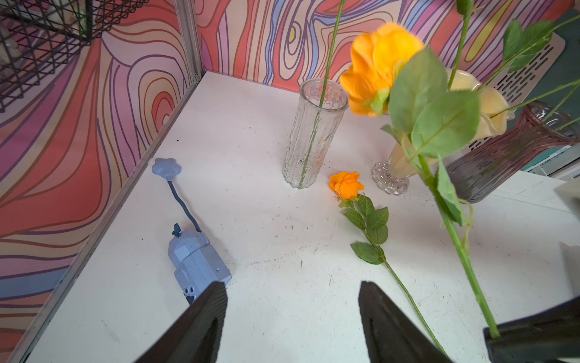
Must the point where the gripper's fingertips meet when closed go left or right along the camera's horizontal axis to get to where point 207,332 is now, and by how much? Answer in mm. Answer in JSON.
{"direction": "left", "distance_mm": 32}

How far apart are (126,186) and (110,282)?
0.193m

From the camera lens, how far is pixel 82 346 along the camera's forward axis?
256 mm

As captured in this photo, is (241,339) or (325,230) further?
(325,230)

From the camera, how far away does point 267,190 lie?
0.422 m

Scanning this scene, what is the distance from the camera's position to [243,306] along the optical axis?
30.7cm

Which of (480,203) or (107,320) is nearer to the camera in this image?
(107,320)

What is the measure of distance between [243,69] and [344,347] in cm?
67.6

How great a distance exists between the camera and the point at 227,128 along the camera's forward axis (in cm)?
49.5

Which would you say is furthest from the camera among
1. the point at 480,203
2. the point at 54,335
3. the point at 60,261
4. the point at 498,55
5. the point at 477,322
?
the point at 498,55

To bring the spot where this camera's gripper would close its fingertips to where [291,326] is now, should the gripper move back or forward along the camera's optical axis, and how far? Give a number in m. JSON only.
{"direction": "forward", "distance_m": 0.209}

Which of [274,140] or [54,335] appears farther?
[274,140]

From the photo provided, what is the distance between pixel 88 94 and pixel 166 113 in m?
0.214

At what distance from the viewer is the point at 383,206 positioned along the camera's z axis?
0.449 metres

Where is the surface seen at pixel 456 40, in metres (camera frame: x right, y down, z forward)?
(0.430, -0.334, 0.523)

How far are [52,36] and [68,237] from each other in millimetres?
267

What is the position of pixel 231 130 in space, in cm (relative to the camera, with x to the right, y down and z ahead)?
(-14.4, -10.9, 49.3)

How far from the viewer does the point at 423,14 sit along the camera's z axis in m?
0.491

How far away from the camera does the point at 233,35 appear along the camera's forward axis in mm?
558

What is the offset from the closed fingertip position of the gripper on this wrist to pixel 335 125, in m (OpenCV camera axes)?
(0.068, -0.127, 0.215)

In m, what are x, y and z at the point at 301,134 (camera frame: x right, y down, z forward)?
(0.019, -0.068, 0.335)

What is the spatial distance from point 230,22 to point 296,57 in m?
0.194

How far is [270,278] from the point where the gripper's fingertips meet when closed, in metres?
0.262

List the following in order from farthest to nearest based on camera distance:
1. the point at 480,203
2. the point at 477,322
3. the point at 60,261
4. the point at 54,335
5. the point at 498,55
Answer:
the point at 498,55
the point at 480,203
the point at 477,322
the point at 60,261
the point at 54,335

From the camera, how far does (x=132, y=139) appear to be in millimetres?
428

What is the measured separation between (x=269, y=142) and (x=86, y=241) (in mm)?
384

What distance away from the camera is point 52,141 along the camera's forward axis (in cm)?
27.9
